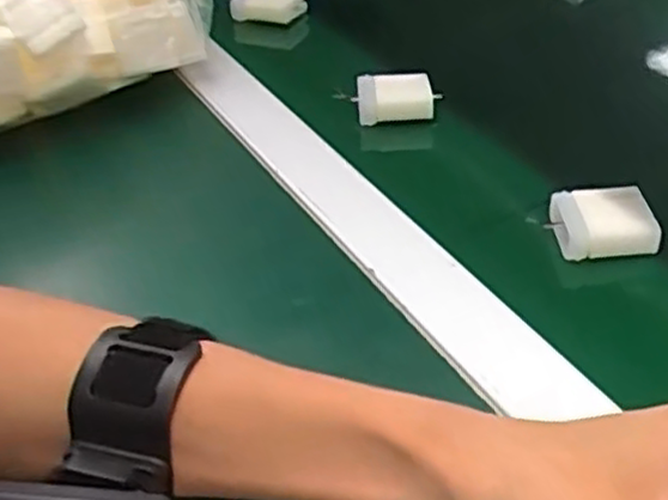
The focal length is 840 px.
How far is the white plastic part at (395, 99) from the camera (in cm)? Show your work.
Opposite edges: (348, 99), (442, 95)
True size ~ 6.2 cm
Apparent size = sqrt((442 - 348)**2 + (99 - 95)**2) = 94 px
Depth = focal length * true size / apparent size = 840 * 6.2 / 94 = 55.4 cm
